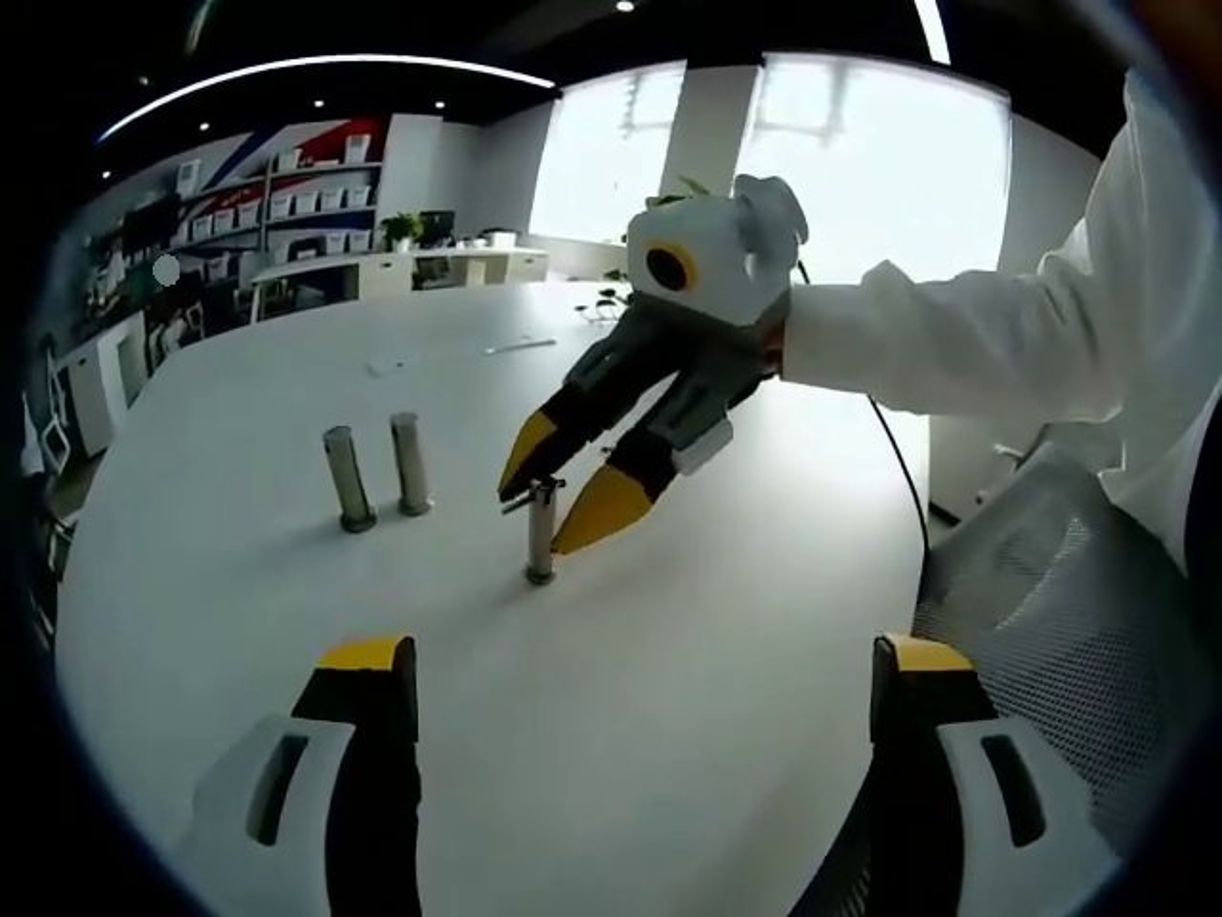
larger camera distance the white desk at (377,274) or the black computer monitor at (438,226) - the black computer monitor
